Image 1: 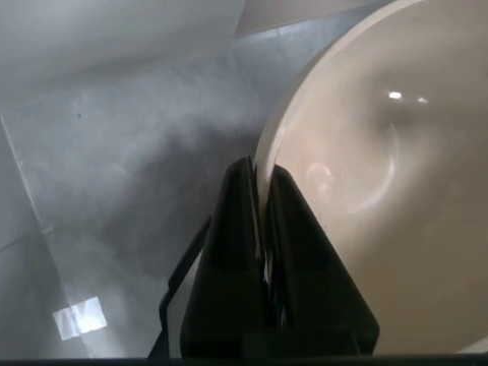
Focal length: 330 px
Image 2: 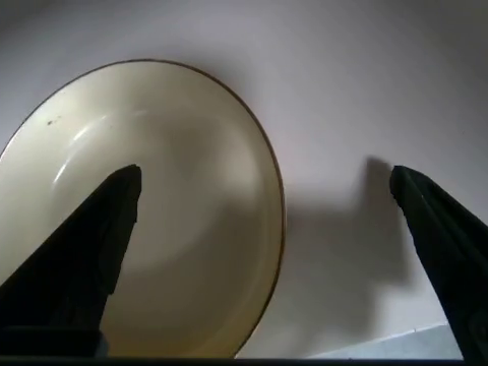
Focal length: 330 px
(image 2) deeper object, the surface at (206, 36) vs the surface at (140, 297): The surface at (206, 36)
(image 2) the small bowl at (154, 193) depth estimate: 7.0 inches
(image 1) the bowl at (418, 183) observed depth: 7.0 inches
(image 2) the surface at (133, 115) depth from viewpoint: 7.2 inches
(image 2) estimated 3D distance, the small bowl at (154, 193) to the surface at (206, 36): 4.0 inches
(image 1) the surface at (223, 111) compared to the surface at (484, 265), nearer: The surface at (484, 265)
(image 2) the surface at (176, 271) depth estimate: 6.8 inches
